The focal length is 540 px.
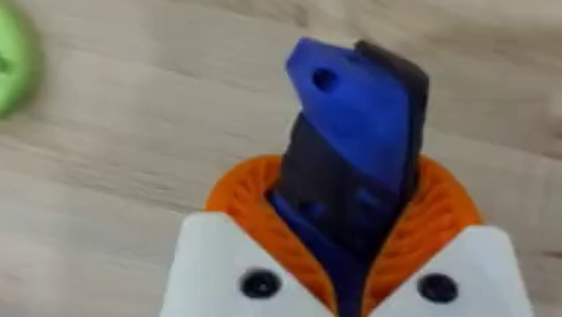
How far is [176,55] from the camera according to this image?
366 mm

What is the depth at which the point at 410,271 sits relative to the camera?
0.121 metres

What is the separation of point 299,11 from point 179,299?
0.268 metres

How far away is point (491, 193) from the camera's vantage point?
0.345m

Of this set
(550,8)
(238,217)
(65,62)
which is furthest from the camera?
(65,62)

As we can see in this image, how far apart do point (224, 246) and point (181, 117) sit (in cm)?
25.6

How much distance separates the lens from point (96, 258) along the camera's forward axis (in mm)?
396

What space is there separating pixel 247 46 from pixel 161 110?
0.073 metres

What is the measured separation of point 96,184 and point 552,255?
312mm

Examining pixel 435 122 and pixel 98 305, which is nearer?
pixel 435 122

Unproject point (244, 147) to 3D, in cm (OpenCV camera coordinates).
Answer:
(-2.4, -0.8, 36.7)

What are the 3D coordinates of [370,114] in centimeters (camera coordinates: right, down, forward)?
(2.4, -1.2, 14.2)

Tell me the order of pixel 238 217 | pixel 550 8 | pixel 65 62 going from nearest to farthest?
1. pixel 238 217
2. pixel 550 8
3. pixel 65 62

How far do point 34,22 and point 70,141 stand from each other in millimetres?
82

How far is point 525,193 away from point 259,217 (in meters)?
0.261

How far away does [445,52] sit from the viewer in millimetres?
335

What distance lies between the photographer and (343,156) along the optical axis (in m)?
0.147

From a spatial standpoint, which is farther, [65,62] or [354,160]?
[65,62]

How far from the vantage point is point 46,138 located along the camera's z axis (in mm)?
390

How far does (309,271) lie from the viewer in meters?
0.124

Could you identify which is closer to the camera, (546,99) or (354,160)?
(354,160)

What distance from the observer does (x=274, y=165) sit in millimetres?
166

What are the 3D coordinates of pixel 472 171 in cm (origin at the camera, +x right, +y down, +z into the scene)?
(12.6, 0.8, 34.5)
